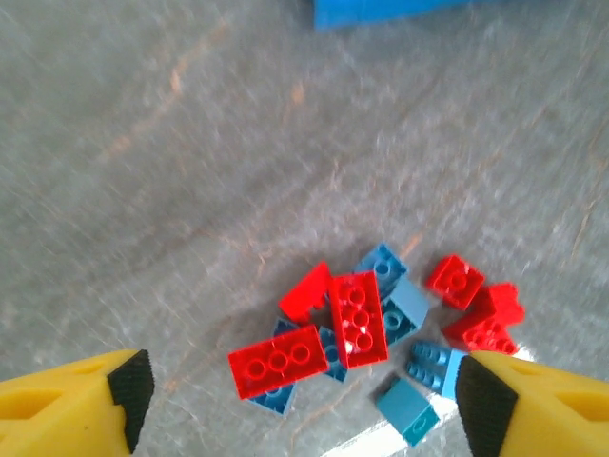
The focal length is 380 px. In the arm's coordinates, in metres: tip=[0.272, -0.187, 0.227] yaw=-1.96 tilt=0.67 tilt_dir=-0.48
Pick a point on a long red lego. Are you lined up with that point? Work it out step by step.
Long red lego: at (263, 367)
Going straight down, the gripper lands at: (289, 332)
Gap right in the image ≈ -0.017 m
Gap up in the image ≈ -0.023 m
Image right, in the arm's axes = (cos(yaw), sin(yaw)) = (cos(-1.96), sin(-1.96)) = (-0.379, -0.925)
Image up, in the arm's axes = (-sin(yaw), cos(yaw)) = (0.925, -0.379)
Move = gap right * image right + gap up * image up = -0.017 * (-0.379, -0.925) + (-0.023) * (0.925, -0.379) = (-0.015, 0.024) m
New position = tip + move = (0.272, -0.187) + (-0.015, 0.024) = (0.257, -0.163) m
Length of the move = sqrt((-0.015)^2 + 0.024^2) = 0.028 m
Lined up (within 0.02 m)? 0.028 >= 0.02, so no
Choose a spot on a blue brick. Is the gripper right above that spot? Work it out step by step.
Blue brick: at (406, 409)
Going straight down, the gripper lands at: (289, 332)
Gap right in the image ≈ 0.086 m
Gap up in the image ≈ -0.057 m
Image right, in the arm's axes = (cos(yaw), sin(yaw)) = (cos(-1.96), sin(-1.96)) = (-0.379, -0.925)
Image up, in the arm's axes = (-sin(yaw), cos(yaw)) = (0.925, -0.379)
Move = gap right * image right + gap up * image up = 0.086 * (-0.379, -0.925) + (-0.057) * (0.925, -0.379) = (-0.085, -0.058) m
New position = tip + move = (0.272, -0.187) + (-0.085, -0.058) = (0.187, -0.245) m
Length of the move = sqrt((-0.085)^2 + (-0.058)^2) = 0.103 m
Lined up (within 0.02 m)? 0.103 >= 0.02, so no
